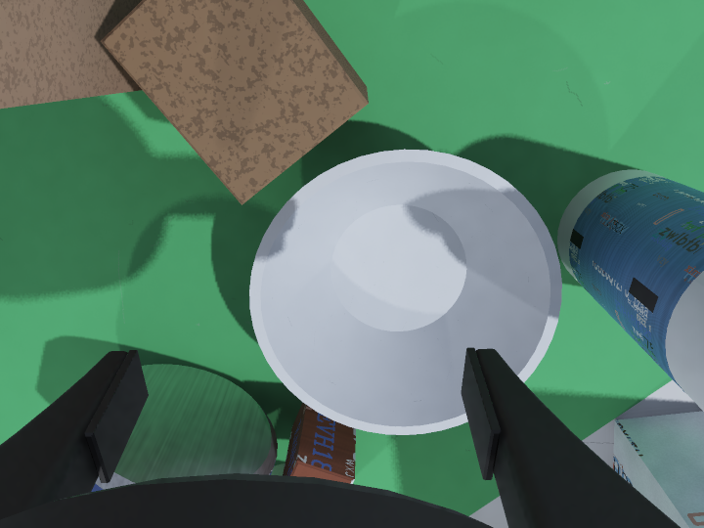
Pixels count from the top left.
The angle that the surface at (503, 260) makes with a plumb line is 34°.
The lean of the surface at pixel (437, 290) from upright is 90°.
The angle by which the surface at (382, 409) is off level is 58°.
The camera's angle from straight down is 20°.
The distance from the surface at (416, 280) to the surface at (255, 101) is 0.132 metres.
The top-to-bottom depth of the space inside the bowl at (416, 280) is 0.037 metres.
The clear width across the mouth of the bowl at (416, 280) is 0.109 metres.
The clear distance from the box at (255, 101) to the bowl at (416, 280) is 0.011 metres.
